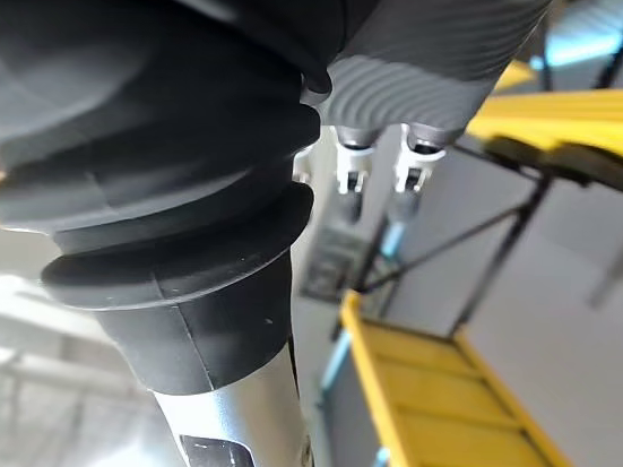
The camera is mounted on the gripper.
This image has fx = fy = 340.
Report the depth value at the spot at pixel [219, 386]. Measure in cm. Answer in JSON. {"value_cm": 7.9}
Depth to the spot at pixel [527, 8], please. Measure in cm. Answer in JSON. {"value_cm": 6.8}
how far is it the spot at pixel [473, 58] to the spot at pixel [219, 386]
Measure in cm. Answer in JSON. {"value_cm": 9.3}
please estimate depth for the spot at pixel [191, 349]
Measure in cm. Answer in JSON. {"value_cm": 7.2}
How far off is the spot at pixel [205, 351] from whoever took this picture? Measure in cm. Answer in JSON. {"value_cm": 7.4}
